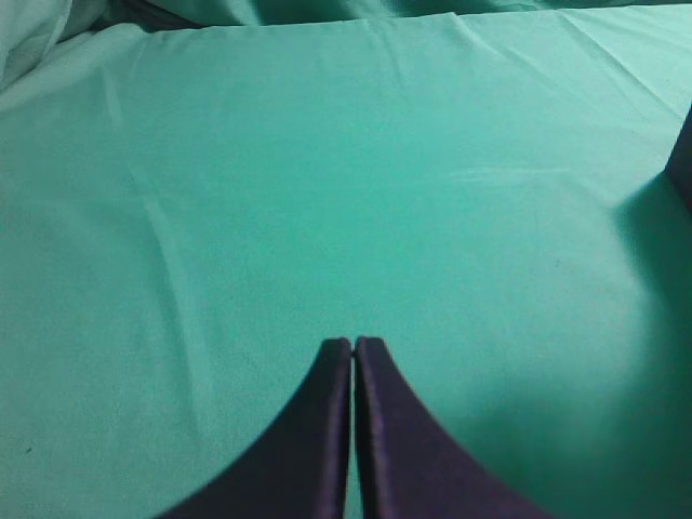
Q: For this image, is the camera closer to the cube at (x=683, y=162) or not, when compared with the spot at (x=132, y=387)?
1) No
2) Yes
A: 1
Q: What is the depth value of the spot at (x=133, y=38)?
1) 60.3in
2) 22.9in
3) 37.1in
A: 2
Q: Depth to the spot at (x=497, y=181), please.
1) 101.1in
2) 28.3in
3) 53.5in
4) 14.9in
A: 4
Q: camera distance: the spot at (x=205, y=104) less than the spot at (x=36, y=364)?
1) No
2) Yes
A: 1
Q: Tell me the distance from the viewpoint to the spot at (x=556, y=158).
1) 15.6in
2) 7.4in
A: 1
Q: What's the depth to the spot at (x=261, y=152)?
1) 27.7in
2) 9.8in
3) 16.5in
A: 3
